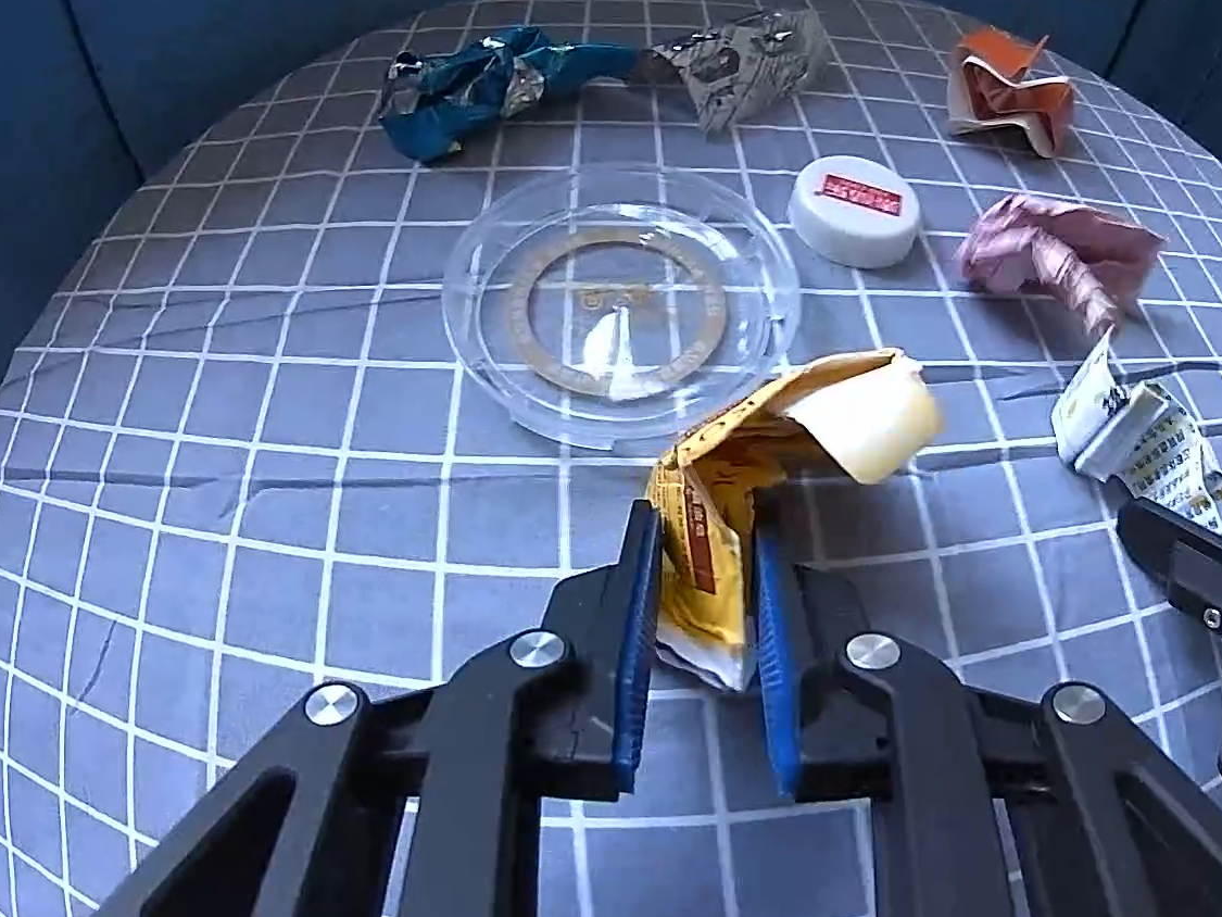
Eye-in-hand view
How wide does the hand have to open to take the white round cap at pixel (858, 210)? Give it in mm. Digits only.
40
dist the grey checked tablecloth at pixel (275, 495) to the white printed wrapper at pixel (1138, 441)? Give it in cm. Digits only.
21.0
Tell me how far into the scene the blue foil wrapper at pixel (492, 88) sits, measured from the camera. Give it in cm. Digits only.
19.7
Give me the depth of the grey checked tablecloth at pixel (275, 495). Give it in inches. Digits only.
5.2
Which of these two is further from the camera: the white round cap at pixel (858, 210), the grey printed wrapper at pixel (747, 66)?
grey printed wrapper
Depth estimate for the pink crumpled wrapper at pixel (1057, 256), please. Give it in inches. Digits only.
6.2
